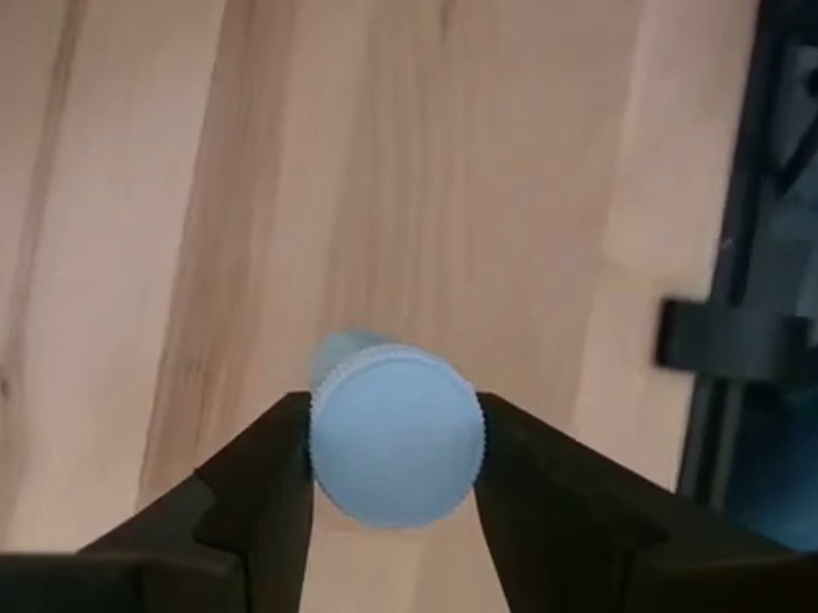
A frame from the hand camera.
1. Fingertips to the small pale bottle seen at x=397, y=432, what's the distance? Answer in centimetres.
~1.0 cm
